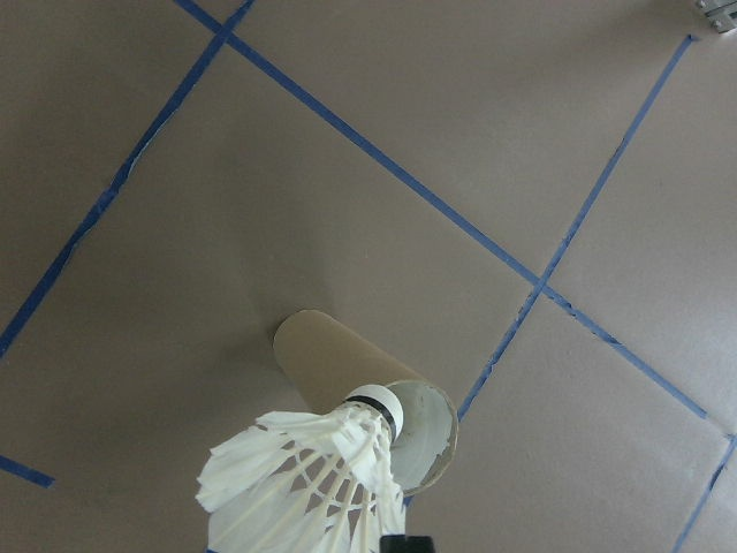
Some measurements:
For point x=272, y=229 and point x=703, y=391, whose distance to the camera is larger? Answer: The farther one is point x=703, y=391.
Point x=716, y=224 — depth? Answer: Depth: 65.8 centimetres.
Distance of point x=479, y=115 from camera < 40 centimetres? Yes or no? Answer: no
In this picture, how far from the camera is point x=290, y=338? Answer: The depth is 45.4 centimetres.
